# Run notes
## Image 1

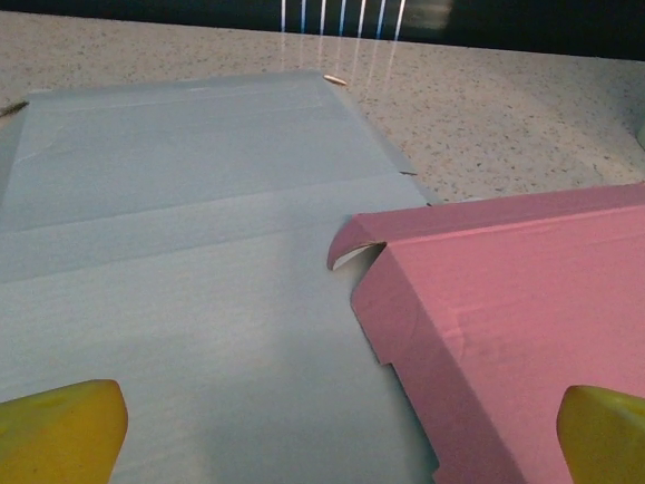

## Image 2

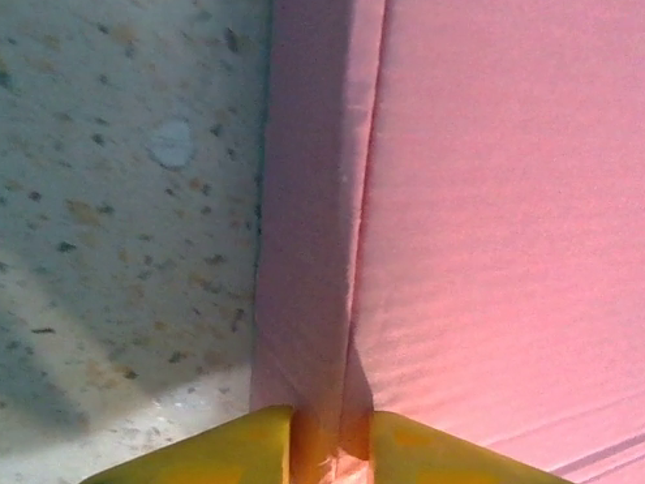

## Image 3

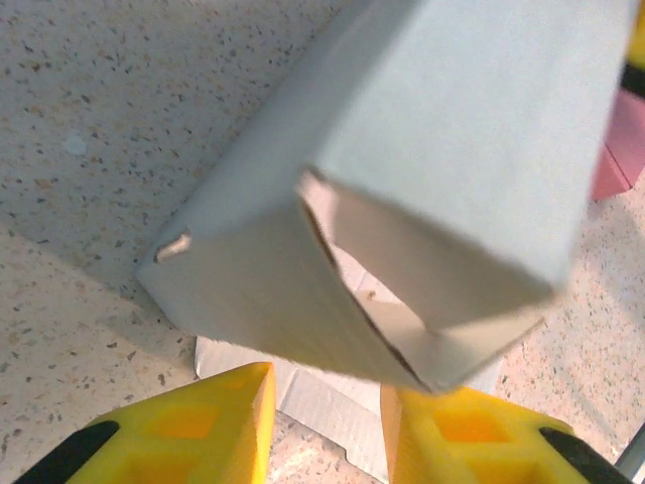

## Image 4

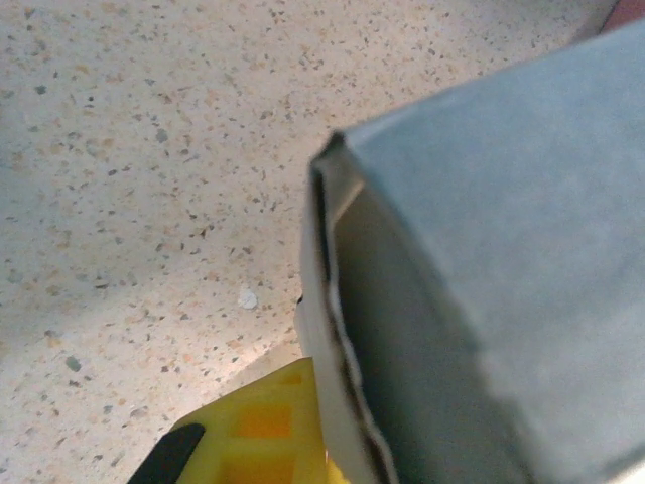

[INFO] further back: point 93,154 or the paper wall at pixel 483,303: point 93,154
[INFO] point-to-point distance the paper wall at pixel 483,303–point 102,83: 5.8 inches
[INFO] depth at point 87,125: 5.3 inches
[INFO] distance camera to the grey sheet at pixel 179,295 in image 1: 6.9 inches
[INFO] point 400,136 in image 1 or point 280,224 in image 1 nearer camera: point 280,224 in image 1
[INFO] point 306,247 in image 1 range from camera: 7.8 inches
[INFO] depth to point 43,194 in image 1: 8.8 inches
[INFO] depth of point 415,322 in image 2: 3.8 inches
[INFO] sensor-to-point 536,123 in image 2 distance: 3.9 inches
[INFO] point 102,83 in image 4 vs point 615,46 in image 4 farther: point 102,83 in image 4
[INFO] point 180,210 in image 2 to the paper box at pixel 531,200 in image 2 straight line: 2.7 inches
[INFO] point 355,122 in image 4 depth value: 7.5 inches
